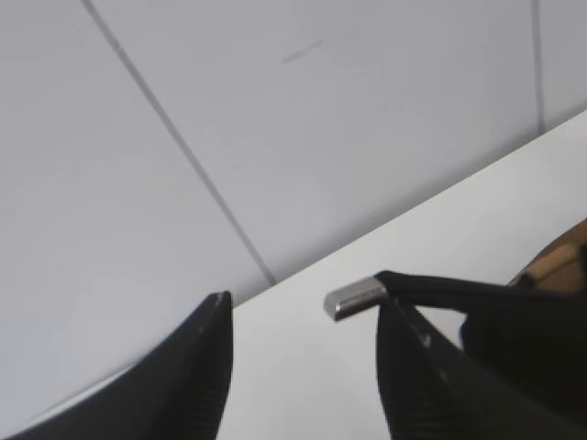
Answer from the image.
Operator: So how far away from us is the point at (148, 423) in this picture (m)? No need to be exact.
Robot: 0.06 m
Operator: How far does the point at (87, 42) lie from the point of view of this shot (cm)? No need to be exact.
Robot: 34 cm
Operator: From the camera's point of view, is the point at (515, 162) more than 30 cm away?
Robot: Yes
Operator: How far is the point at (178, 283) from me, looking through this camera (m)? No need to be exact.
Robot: 0.49 m
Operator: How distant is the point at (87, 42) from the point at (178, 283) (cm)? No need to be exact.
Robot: 26 cm
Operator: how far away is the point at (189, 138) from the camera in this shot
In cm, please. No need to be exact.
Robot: 40 cm
